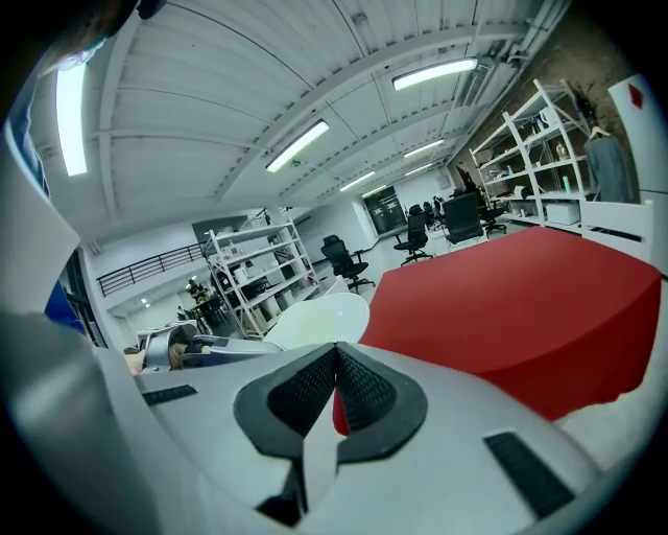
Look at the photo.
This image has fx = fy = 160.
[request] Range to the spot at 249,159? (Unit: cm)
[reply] 106 centimeters
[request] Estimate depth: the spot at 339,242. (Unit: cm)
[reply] 149 centimeters
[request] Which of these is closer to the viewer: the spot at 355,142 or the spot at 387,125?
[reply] The spot at 387,125
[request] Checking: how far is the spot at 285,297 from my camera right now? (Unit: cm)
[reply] 156 centimeters
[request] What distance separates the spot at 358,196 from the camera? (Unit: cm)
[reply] 256 centimeters
